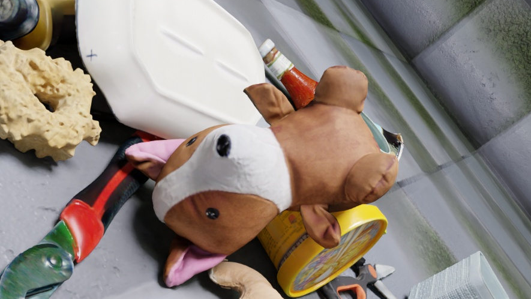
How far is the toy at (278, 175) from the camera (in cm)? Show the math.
Opposite edges: (164, 223), (398, 152)
True size: about 19.0 cm
Apparent size = sqrt((398 - 164)^2 + (223 - 152)^2) = 245 px
Focal length: about 550 px
Distance = focal length * true size / apparent size = 550 * 19.0 / 245 = 42.7 cm
